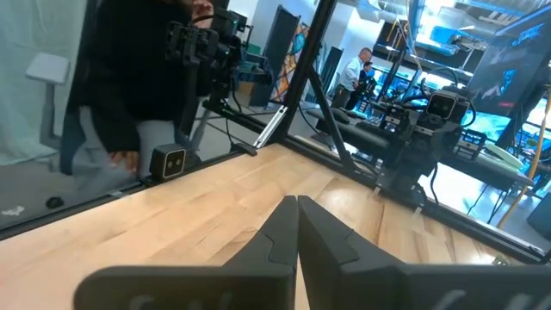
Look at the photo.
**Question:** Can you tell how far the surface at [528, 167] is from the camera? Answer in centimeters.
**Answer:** 94.4 centimeters, roughly.

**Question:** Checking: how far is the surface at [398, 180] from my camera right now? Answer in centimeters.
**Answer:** That's 72.0 centimeters.

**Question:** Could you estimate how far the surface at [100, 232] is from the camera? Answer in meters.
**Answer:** It's 0.306 meters away.

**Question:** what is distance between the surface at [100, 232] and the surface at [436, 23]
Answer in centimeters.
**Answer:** It's about 495.2 centimeters.

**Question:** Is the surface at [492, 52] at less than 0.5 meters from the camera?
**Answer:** No

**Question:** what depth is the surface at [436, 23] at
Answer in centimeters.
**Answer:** I'd say 401.8 centimeters.

